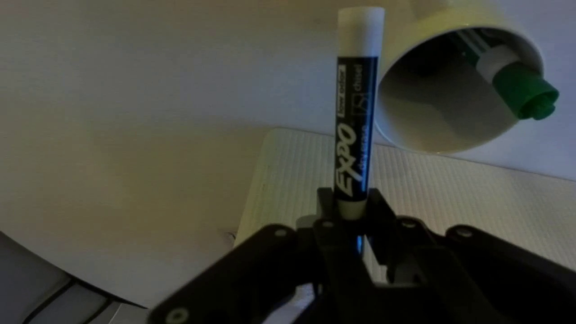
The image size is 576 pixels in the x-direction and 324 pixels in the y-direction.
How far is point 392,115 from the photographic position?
20.4 cm

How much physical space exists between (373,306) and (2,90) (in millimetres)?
423

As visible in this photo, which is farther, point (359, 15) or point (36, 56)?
point (36, 56)

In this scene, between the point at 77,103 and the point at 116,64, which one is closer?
the point at 116,64

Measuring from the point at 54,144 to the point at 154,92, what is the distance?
0.586 ft

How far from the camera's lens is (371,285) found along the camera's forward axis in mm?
87

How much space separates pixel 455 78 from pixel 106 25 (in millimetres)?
270

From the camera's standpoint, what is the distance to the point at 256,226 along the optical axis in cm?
24.2

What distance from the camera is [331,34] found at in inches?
10.15

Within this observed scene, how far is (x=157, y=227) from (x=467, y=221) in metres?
0.446

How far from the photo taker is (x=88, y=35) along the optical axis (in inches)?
11.04

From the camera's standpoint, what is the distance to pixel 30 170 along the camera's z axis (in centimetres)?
44.8

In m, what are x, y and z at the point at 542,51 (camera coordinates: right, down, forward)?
(0.193, -0.086, 0.252)

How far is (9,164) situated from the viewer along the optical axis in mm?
443

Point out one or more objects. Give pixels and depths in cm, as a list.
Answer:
- green-capped marker [515,83]: 14.8 cm

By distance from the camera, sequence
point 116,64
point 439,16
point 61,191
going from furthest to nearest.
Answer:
point 61,191
point 116,64
point 439,16

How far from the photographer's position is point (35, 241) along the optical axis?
63.4 centimetres

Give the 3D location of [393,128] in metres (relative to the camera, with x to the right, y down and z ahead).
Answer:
(0.063, -0.021, 0.199)
